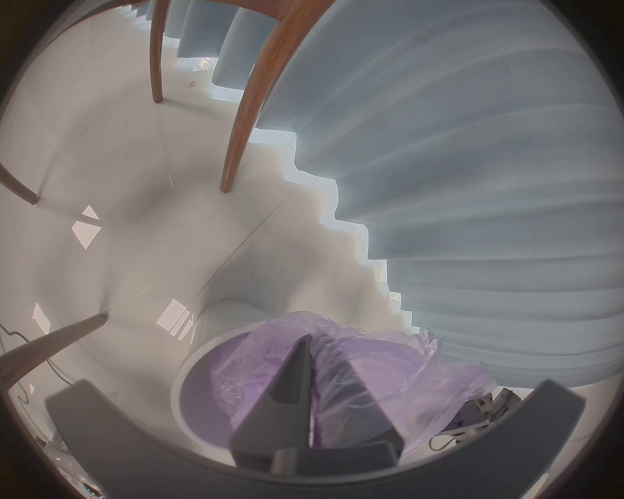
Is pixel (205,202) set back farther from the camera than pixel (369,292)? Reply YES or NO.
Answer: NO
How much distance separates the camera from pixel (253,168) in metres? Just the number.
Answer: 0.421
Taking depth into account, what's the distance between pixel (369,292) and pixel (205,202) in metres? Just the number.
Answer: 0.657
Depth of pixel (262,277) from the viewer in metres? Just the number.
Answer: 0.425
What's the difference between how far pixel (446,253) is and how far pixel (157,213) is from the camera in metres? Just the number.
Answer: 0.116
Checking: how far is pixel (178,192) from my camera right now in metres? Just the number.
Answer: 0.311
